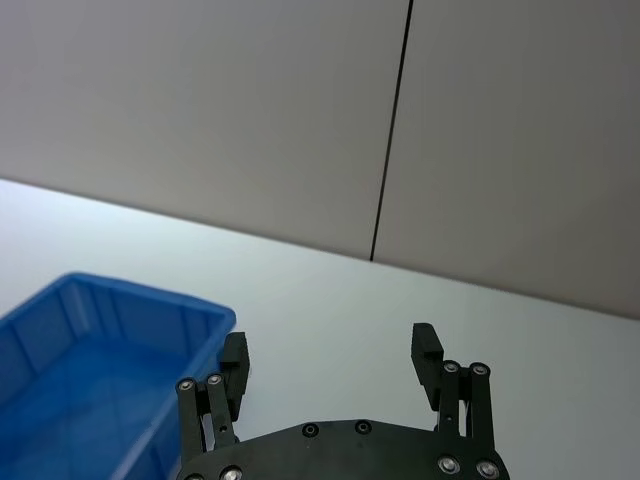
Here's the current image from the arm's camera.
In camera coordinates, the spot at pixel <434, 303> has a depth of 0.48 meters.
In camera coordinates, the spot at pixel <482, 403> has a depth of 0.14 meters.
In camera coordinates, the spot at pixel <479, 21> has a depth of 0.39 meters.
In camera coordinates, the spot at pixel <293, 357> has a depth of 0.40 meters.
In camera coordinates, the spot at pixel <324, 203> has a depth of 0.54 meters.
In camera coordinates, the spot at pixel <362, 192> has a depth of 0.52 meters.
